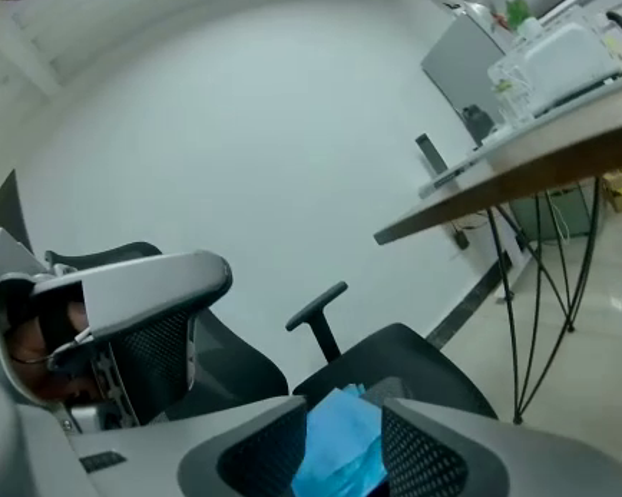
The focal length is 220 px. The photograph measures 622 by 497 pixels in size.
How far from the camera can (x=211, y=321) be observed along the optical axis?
611 millimetres

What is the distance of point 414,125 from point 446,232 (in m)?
0.640

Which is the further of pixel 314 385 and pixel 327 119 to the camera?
pixel 327 119

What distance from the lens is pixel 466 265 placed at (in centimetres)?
100.8

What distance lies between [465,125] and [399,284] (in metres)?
1.195

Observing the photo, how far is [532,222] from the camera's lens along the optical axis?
0.977m

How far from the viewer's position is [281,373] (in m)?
0.540

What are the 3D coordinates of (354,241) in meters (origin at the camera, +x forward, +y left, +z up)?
(0.939, -0.190, 0.034)

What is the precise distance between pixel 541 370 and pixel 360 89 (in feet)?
5.150

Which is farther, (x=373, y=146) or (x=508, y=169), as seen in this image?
(x=373, y=146)

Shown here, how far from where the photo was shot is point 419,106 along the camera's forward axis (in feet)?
3.643

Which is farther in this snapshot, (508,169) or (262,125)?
(262,125)

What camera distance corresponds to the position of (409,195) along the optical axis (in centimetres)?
101.0

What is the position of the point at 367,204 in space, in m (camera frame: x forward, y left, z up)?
(0.972, -0.255, 0.209)

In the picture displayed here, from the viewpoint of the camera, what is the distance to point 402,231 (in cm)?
32.7

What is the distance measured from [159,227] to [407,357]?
3.315 ft

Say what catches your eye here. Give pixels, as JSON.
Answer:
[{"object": "plastic bag", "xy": [337, 461]}]

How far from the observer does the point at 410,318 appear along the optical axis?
3.032 ft
